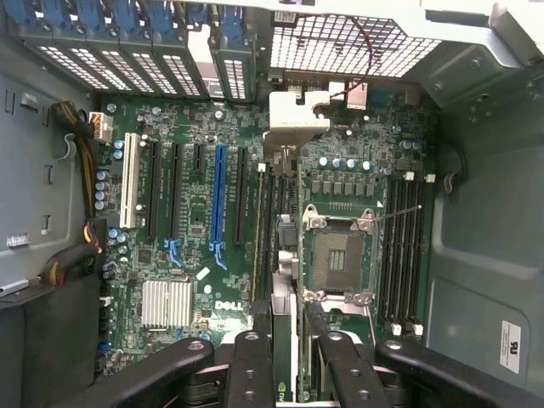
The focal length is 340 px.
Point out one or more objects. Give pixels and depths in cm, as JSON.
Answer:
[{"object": "gpu", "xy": [285, 336], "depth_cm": 13.1}, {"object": "bare CPU socket", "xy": [337, 250], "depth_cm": 32.0}]

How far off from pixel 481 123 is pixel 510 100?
4.1cm

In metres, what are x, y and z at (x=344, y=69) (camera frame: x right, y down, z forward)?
(0.061, -0.115, 0.275)

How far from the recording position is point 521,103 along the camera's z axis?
0.696 ft

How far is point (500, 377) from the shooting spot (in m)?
0.224

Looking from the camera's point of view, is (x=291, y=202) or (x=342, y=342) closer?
(x=342, y=342)

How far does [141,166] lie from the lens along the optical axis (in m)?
0.313

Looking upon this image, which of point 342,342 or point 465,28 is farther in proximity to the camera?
point 465,28

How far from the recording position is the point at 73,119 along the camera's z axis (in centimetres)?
24.4

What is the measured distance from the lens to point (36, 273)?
0.803 ft

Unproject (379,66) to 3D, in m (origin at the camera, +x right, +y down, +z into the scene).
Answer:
(0.086, -0.113, 0.265)

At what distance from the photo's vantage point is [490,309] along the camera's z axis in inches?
9.46

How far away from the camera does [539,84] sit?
0.624ft

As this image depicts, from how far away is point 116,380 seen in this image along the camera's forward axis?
0.082 meters

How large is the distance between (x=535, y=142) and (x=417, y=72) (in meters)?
0.103

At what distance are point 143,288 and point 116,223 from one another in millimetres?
66
